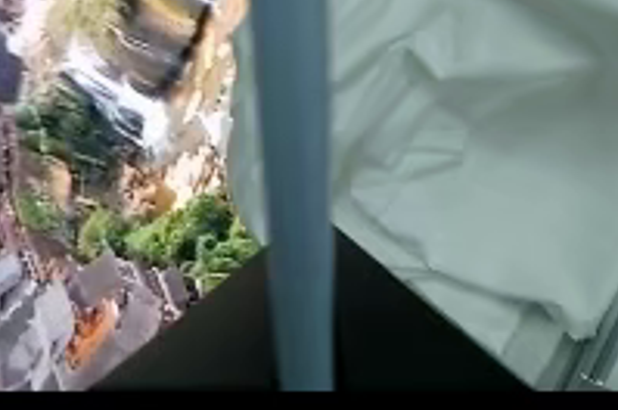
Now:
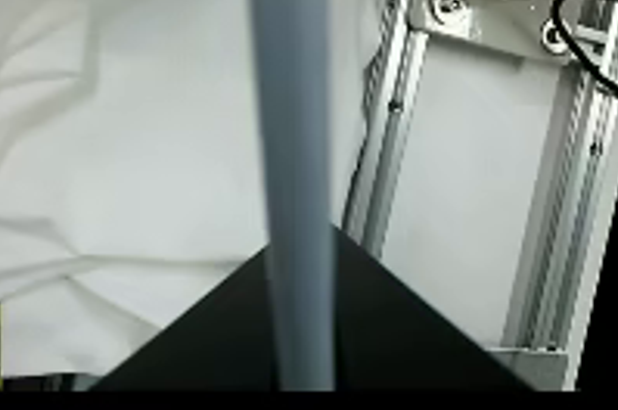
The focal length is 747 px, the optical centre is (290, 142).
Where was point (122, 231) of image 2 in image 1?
[460, 262]
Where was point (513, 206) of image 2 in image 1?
out of view
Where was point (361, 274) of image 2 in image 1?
on the gripper
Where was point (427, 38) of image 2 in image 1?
out of view
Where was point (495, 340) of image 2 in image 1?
out of view
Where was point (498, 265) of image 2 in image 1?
out of view
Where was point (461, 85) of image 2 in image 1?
out of view
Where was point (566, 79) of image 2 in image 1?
out of view
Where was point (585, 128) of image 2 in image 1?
out of view
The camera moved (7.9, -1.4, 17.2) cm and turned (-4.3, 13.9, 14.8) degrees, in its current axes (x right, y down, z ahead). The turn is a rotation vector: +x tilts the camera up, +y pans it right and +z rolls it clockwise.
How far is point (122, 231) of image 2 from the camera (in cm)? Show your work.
Match in image 1: (460, 262)
Lens distortion: small
With the camera's turn undone = (460, 262) rotated by (4.3, -13.9, -14.8) degrees = (294, 180)
Shift in x = 294 - 122 = 172 px
Pixels from centre = 294 - 290 = 4 px
Depth = (focal length * move right - pixels from centre * move ahead) / shift = (747 * 7.9 - 4 * 17.2) / 172 = (5901.3 - 68.8) / 172 = 5832.5 / 172 = 33.9 cm
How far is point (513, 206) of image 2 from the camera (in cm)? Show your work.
Match in image 1: out of view, so can't triangulate
Estimated depth: about 42.3 cm
